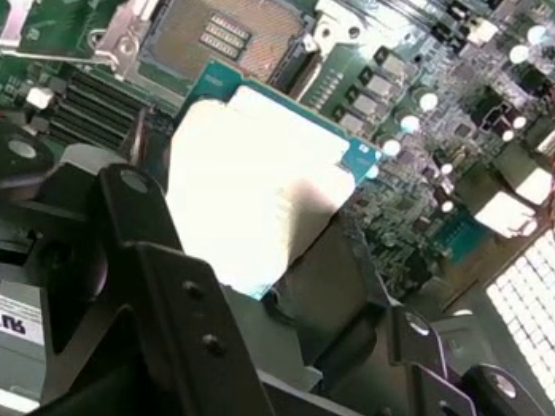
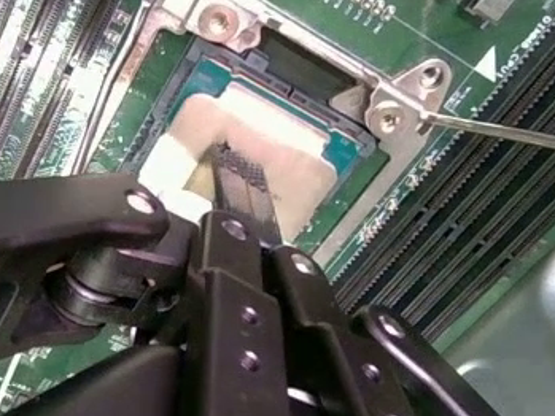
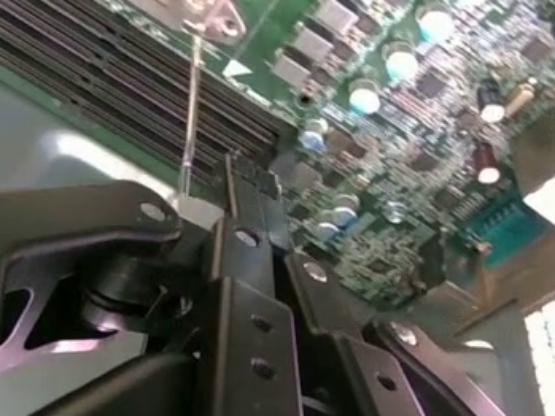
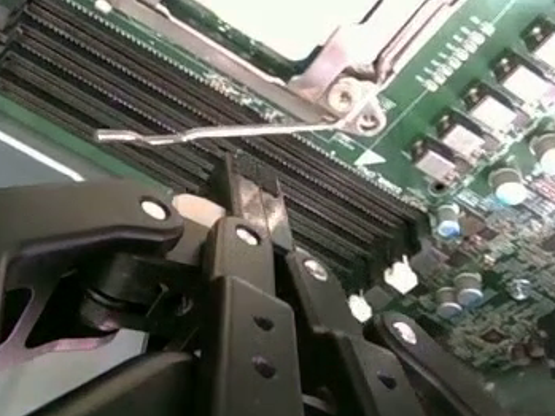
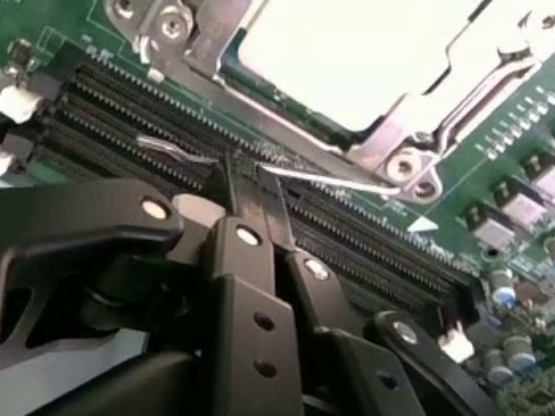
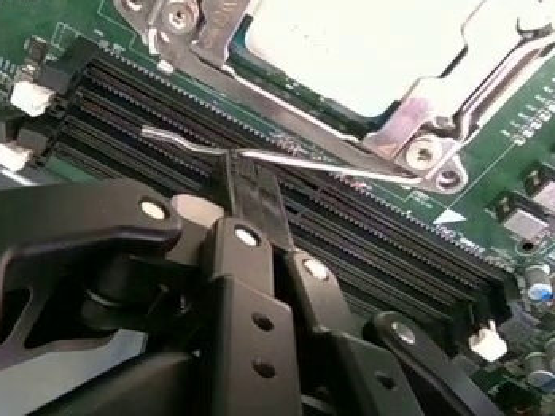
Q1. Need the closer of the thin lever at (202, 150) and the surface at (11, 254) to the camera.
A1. The surface at (11, 254).

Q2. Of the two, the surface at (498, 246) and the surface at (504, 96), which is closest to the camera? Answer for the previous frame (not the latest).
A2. The surface at (504, 96).

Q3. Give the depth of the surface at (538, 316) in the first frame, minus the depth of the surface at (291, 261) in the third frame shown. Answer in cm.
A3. 15.4 centimeters.

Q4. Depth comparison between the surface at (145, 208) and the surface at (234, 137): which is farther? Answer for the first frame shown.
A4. The surface at (234, 137).

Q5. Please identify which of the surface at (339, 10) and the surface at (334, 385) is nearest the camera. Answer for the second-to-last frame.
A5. The surface at (334, 385).

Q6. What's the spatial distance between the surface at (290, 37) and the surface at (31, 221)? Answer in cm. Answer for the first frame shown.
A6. 19.6 centimeters.

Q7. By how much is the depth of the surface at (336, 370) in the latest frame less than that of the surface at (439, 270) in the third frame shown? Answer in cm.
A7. 11.6 centimeters.

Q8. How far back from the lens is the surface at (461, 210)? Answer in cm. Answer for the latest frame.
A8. 18.1 centimeters.

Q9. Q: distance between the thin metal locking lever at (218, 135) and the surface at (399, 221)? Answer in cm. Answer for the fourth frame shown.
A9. 6.3 centimeters.

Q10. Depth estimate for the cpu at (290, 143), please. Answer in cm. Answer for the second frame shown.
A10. 15.2 centimeters.

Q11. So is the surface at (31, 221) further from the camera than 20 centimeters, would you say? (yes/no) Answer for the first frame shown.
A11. No.

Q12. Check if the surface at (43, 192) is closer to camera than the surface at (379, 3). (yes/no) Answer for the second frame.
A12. Yes.

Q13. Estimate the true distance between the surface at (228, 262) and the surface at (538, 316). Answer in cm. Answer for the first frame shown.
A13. 17.9 centimeters.

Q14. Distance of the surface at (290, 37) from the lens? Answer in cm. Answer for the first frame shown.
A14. 27.4 centimeters.

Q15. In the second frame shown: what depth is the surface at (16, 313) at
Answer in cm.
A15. 9.5 centimeters.

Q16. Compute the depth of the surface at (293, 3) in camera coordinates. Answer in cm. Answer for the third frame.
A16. 18.3 centimeters.

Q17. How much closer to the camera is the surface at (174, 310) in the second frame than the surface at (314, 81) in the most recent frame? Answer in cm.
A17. 5.0 centimeters.

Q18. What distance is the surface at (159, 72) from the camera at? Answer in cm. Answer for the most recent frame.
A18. 16.5 centimeters.

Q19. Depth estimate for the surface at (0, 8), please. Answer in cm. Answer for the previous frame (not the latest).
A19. 15.4 centimeters.

